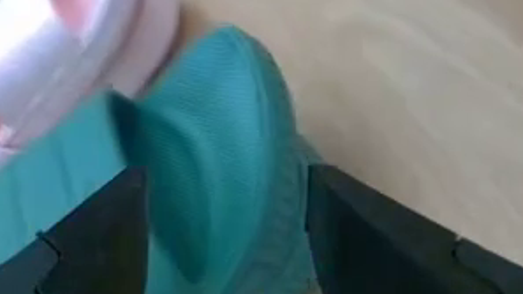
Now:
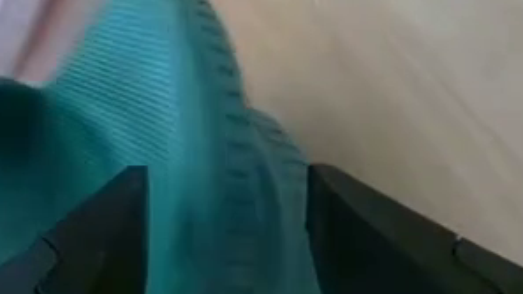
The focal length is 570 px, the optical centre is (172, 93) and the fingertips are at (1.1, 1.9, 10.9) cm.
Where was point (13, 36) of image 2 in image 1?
[93, 68]
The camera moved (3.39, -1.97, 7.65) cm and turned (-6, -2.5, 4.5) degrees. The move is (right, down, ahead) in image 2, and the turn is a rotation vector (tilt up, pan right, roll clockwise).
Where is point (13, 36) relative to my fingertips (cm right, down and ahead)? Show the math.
Same point in image 1: (93, 68)
Lens distortion: small
Corrected for the turn = (93, 68) rotated by (6, 2.5, -4.5) degrees = (114, 13)
Parallax in x = 114 − 13 = 101 px
Pixels from centre = 114 − 172 = -58 px
Depth = (focal length × move right − pixels from centre × move ahead) / parallax = (570 × 3.39 − (-58) × 7.65) / 101 = (1932.3 − (-443.7)) / 101 = 2376 / 101 = 23.5 cm
Right of the camera = (x − centre x) × depth / focal length = (13 − 172) × 23.5 / 570 = -6.6 cm
Down from the camera = (y − centre y) × depth / focal length = (36 − 93) × 23.5 / 570 = -2.4 cm
Offset = (right, down, depth) − fingertips = (-6.6, -2.4, 23.5) − (1.1, 1.9, 10.9) = (-7.7, -4.3, 12.6) cm
Between the fingers? no
